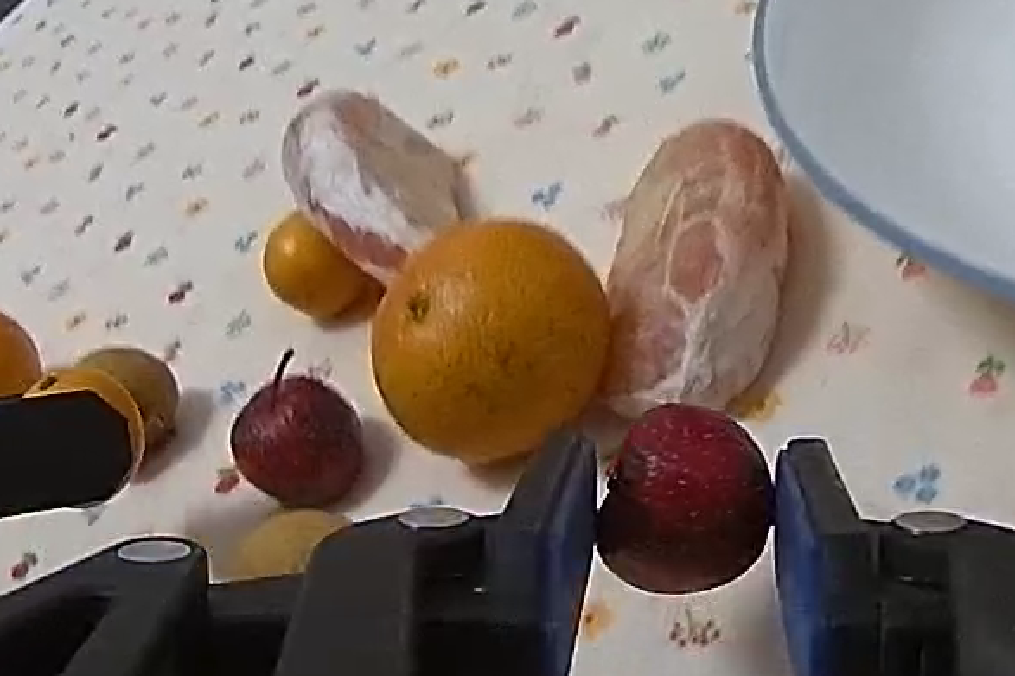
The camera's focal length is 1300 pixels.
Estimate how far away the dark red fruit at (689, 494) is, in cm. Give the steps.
Physical size ≈ 2.0 cm
Edges: (668, 594), (708, 410)
Apparent size = √((708 − 668)² + (594 − 410)²) = 188 px
Depth = focal length × physical size ÷ apparent size = 1300 × 2.0 ÷ 188 = 13.8 cm
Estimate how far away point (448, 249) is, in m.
0.216
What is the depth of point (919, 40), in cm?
25.7
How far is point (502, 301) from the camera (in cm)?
20.7
